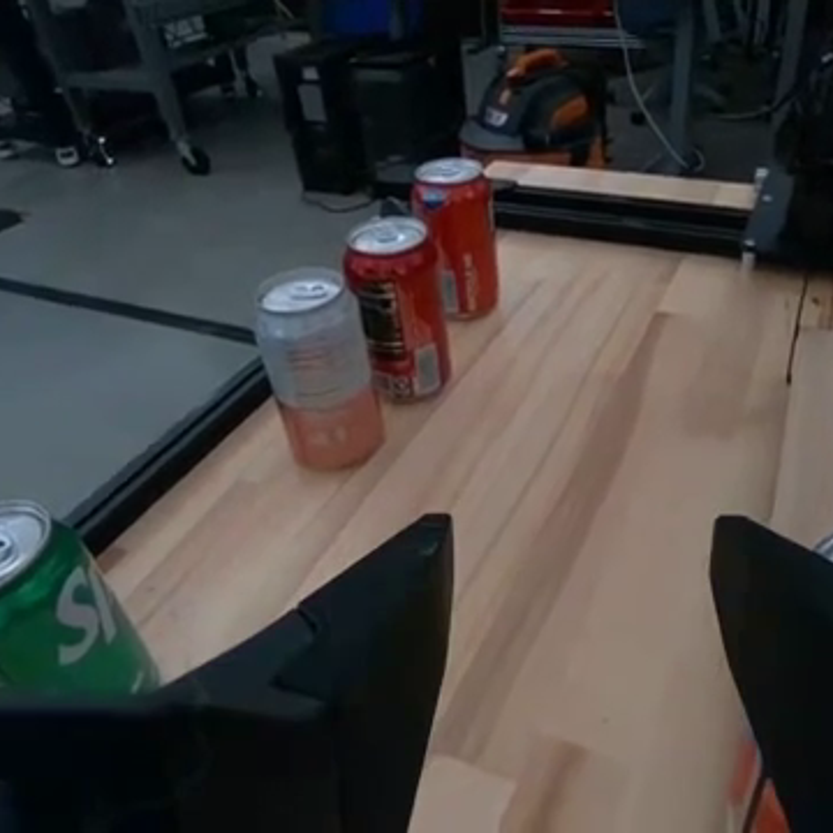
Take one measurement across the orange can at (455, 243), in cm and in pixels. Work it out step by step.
Actual size ≈ 12.9 cm
Opposite edges: (449, 158), (461, 317)
Size in pixels = sqrt((461 - 449)^2 + (317 - 158)^2) = 159 px
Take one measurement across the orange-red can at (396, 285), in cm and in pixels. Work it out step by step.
Actual size ≈ 13.0 cm
Opposite edges: (379, 221), (427, 397)
Size in pixels = sqrt((427 - 379)^2 + (397 - 221)^2) = 182 px
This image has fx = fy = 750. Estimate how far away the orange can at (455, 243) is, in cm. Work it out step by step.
Depth = focal length * actual size / size in pixels = 750 * 12.9 / 159 = 60.8 cm
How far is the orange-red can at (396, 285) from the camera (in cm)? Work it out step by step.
Depth = focal length * actual size / size in pixels = 750 * 13.0 / 182 = 53.6 cm
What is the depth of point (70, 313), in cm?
240.3
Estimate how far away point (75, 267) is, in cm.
265.9
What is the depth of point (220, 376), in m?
2.07
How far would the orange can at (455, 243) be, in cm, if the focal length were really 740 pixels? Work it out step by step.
Depth = focal length * actual size / size in pixels = 740 * 12.9 / 159 = 60.0 cm
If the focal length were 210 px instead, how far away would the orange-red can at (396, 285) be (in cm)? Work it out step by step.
Depth = focal length * actual size / size in pixels = 210 * 13.0 / 182 = 15.0 cm
